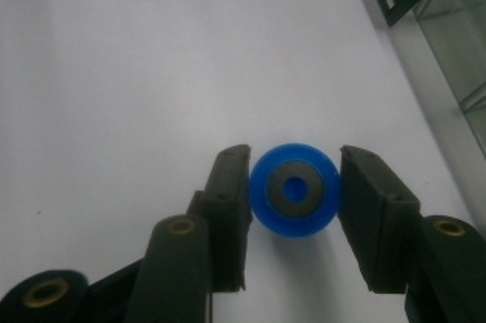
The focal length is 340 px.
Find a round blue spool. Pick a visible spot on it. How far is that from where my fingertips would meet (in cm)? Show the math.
Where the fingertips would meet: at (290, 168), depth ≈ 11.2 cm
Round blue spool: at (289, 226), depth ≈ 8.9 cm
Forward = object depth − fingertip depth = 8.9 − 11.2 = -2.3 cm
Right of the fingertips ≈ -0.2 cm
Down from the fingertips ≈ 1.4 cm
Total distance = √(forward² + right² + down²) = √((-2.3)² + (-0.2)² + 1.4²) = 2.7 cm
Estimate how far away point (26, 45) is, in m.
0.149
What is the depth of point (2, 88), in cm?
14.3
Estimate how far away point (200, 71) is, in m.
0.146
